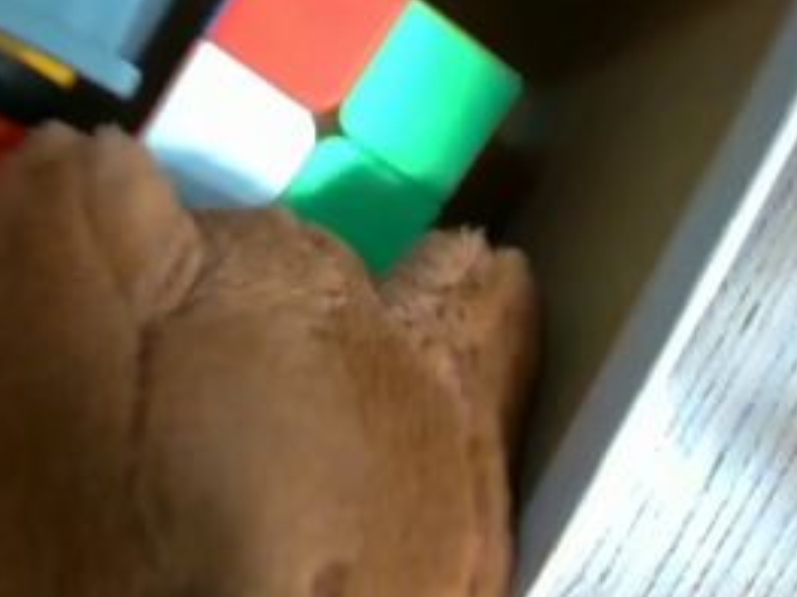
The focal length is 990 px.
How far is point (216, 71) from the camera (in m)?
0.159
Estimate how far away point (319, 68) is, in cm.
16.1
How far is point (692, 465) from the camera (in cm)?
23.8
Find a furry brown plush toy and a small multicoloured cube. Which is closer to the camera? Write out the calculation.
Furry brown plush toy: pixel (228, 413), depth ≈ 12.1 cm
Small multicoloured cube: pixel (337, 98), depth ≈ 16.2 cm
Comparison: 12.1 < 16.2
Closer to the camera: furry brown plush toy
